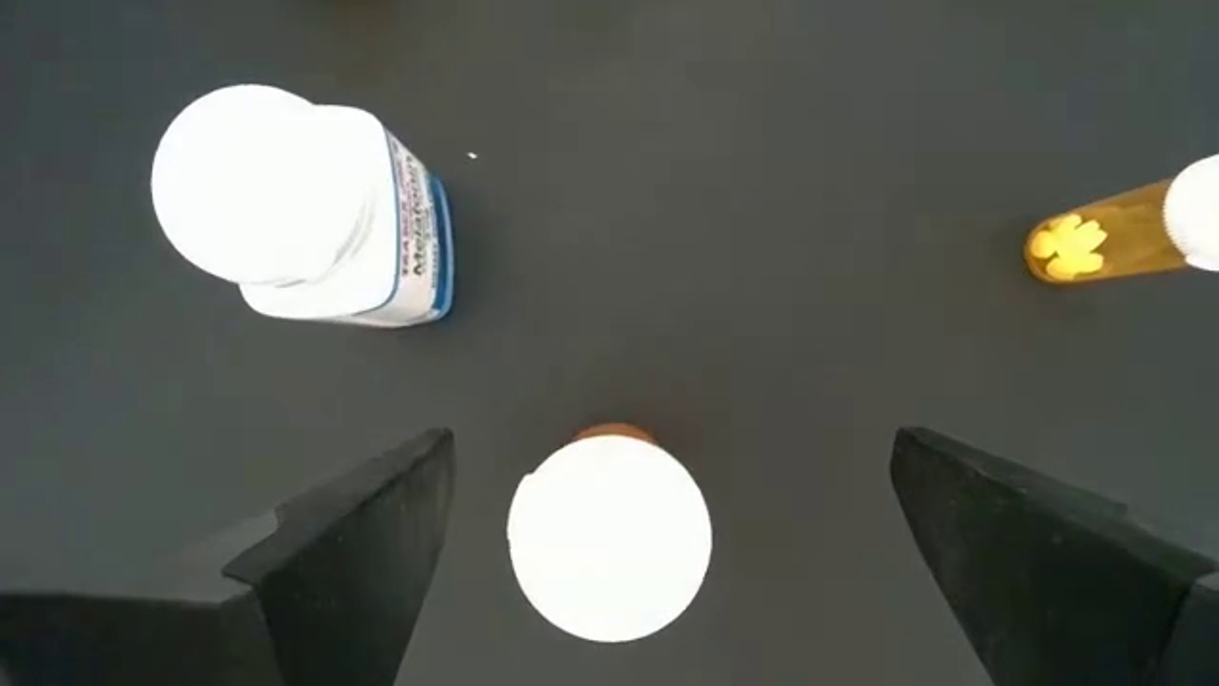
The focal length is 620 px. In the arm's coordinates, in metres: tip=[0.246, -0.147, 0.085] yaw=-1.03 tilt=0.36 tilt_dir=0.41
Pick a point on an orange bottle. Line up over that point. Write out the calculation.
Orange bottle: pixel (610, 540)
Going straight down, the gripper lands at: (654, 436)
Offset right in the image: about -0.010 m
Offset up in the image: about -0.022 m
Image right, in the arm's axes = (cos(yaw), sin(yaw)) = (cos(-1.03), sin(-1.03)) = (0.515, -0.857)
Image up, in the arm's axes = (-sin(yaw), cos(yaw)) = (0.857, 0.515)
Move = offset right * image right + offset up * image up = -0.010 * (0.515, -0.857) + (-0.022) * (0.857, 0.515) = (-0.024, -0.003) m
Goal = tip + move = (0.246, -0.147) + (-0.024, -0.003) = (0.222, -0.150) m
Length of the move = sqrt((-0.024)^2 + (-0.003)^2) = 0.024 m
Lined up already (within 0.02 m)? 0.024 >= 0.02, so no
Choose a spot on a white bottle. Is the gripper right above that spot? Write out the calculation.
White bottle: pixel (305, 206)
Going straight down, the gripper lands at: (654, 436)
Offset right in the image: about -0.069 m
Offset up in the image: about 0.047 m
Image right, in the arm's axes = (cos(yaw), sin(yaw)) = (cos(-1.03), sin(-1.03)) = (0.515, -0.857)
Image up, in the arm's axes = (-sin(yaw), cos(yaw)) = (0.857, 0.515)
Move = offset right * image right + offset up * image up = -0.069 * (0.515, -0.857) + 0.047 * (0.857, 0.515) = (0.005, 0.083) m
Goal = tip + move = (0.246, -0.147) + (0.005, 0.083) = (0.251, -0.064) m
Length of the move = sqrt(0.005^2 + 0.083^2) = 0.083 m
Lined up (within 0.02 m)? 0.083 >= 0.02, so no
